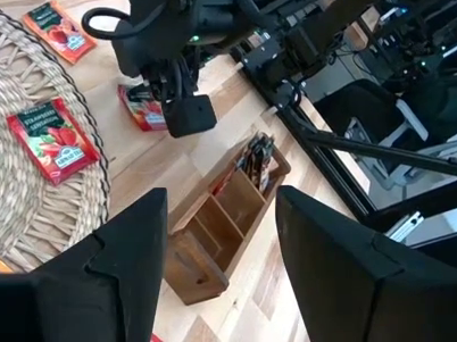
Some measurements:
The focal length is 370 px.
If the red tea sachet at (50, 136) were slid sideways to the nearer side edge of the photo, which edge would it reach, left or right?
left
If you covered the half of the photo that does show the red tea sachet at (50, 136), which half would stay visible, right or left?
right
